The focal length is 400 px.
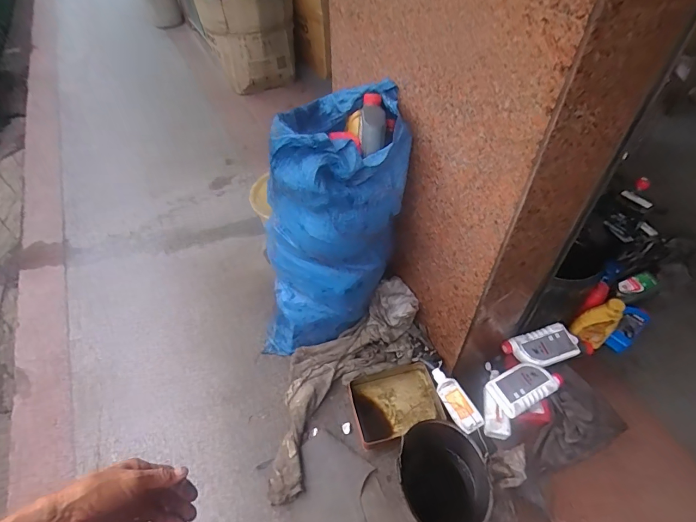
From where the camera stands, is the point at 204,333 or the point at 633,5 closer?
the point at 633,5

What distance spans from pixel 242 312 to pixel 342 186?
828mm

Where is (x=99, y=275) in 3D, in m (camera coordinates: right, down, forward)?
(-1.141, 0.069, 1.832)

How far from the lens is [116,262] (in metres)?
1.890

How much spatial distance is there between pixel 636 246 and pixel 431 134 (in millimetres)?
1035

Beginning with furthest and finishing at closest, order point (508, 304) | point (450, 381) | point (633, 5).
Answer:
point (450, 381), point (508, 304), point (633, 5)

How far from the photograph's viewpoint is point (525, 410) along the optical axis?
1222 millimetres

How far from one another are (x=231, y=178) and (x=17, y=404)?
1346 millimetres

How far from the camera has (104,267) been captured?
1870 mm

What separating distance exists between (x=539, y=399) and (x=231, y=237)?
4.691 feet

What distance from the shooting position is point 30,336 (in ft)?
5.464

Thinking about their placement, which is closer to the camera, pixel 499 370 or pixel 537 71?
pixel 537 71

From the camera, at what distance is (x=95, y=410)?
4.639 feet

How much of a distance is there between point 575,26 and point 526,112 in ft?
0.475

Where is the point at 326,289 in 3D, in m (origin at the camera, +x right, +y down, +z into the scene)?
(-0.066, 0.086, 1.225)

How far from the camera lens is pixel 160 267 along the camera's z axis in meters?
1.835

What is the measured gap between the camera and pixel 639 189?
59.54 inches

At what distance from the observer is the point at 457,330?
1181 millimetres

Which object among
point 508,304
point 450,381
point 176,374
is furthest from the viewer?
point 176,374

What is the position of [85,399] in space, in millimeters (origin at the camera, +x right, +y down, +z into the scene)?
(-954, 502, 1452)

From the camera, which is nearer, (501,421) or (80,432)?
(501,421)

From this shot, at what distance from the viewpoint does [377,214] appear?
104.7 centimetres

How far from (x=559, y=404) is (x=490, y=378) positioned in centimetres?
22.3
